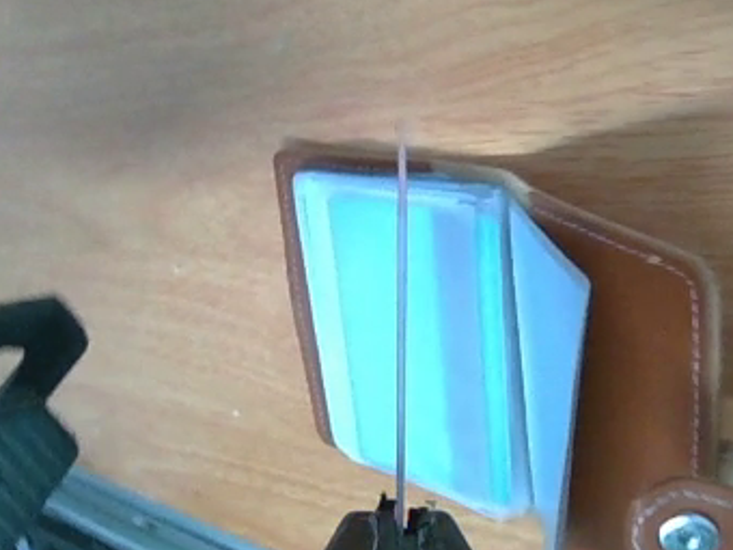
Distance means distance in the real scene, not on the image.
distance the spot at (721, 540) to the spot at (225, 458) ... 25.2 centimetres
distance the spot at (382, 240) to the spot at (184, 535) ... 24.9 centimetres
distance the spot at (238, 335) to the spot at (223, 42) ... 10.9 centimetres
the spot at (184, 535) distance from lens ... 41.6 centimetres
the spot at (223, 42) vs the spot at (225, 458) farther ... the spot at (225, 458)
